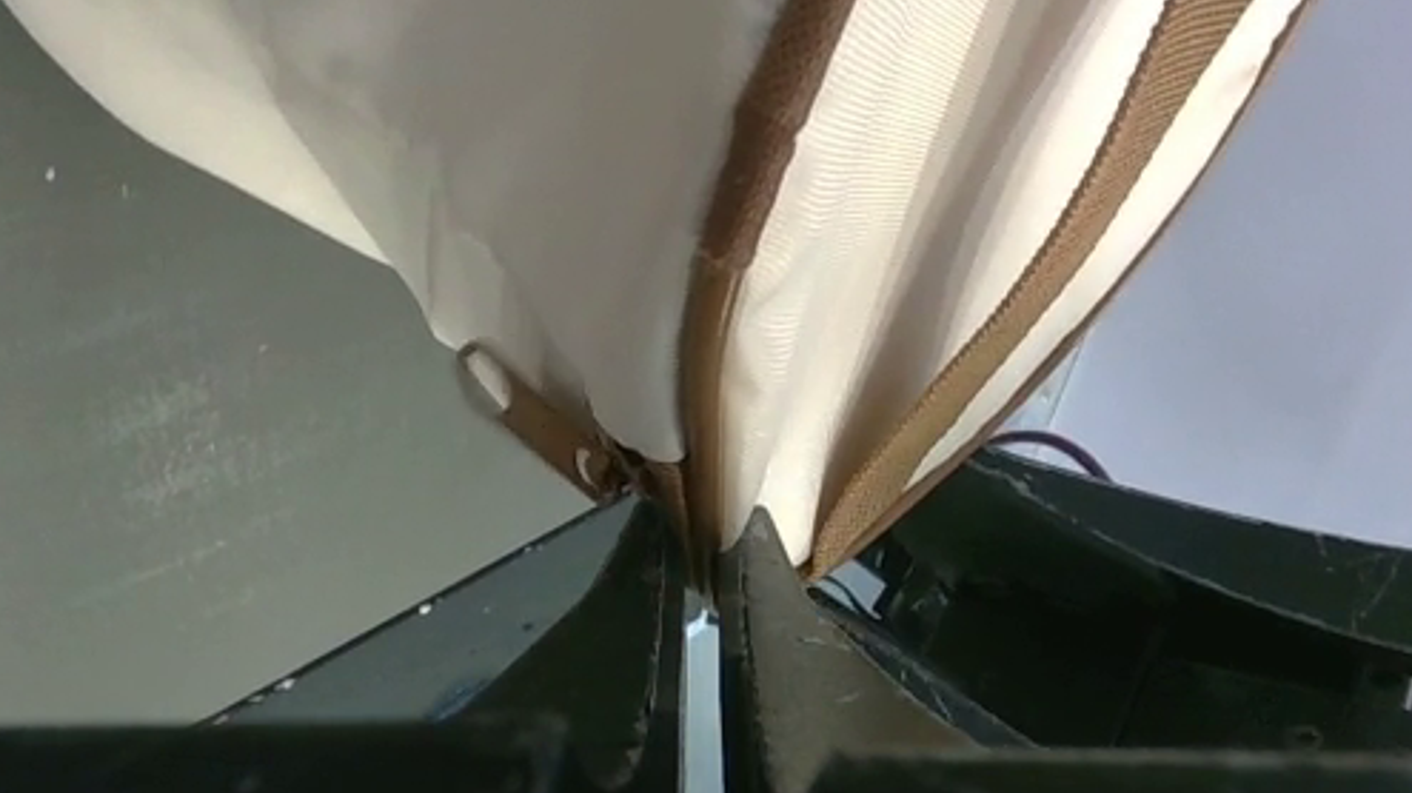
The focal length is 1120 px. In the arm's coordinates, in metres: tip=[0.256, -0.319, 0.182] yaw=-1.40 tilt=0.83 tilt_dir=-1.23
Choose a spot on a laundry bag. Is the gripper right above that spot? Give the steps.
Laundry bag: pixel (757, 55)
Where the gripper would land: (137, 115)
Error right in the picture ≈ 0.002 m
Error up in the picture ≈ 0.069 m
Picture right, in the arm's axes = (cos(yaw), sin(yaw)) = (cos(-1.40), sin(-1.40)) = (0.170, -0.985)
Picture up, in the arm's axes = (-sin(yaw), cos(yaw)) = (0.985, 0.170)
Move = error right × picture right + error up × picture up = 0.002 × (0.170, -0.985) + 0.069 × (0.985, 0.170) = (0.068, 0.010) m
Target = tip + move = (0.256, -0.319) + (0.068, 0.010) = (0.324, -0.309) m
Length of the move = √(0.068² + 0.010²) = 0.069 m
Lined up (within 0.02 m)? 0.069 ≥ 0.02, so no
